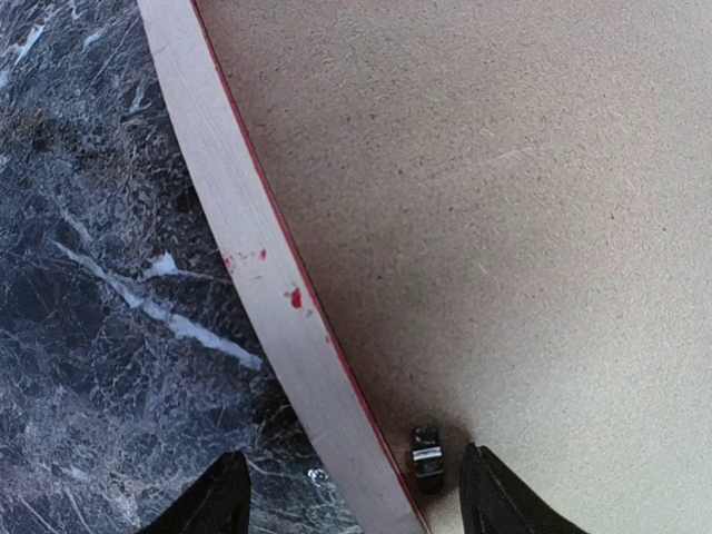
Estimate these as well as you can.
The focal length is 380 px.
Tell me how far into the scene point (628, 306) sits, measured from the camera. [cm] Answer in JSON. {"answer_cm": 8.9}
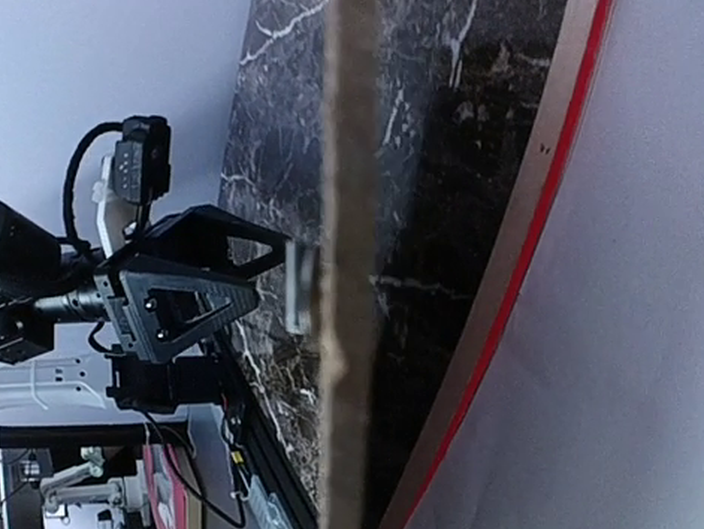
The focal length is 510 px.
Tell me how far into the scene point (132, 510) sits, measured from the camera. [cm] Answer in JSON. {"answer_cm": 127.1}
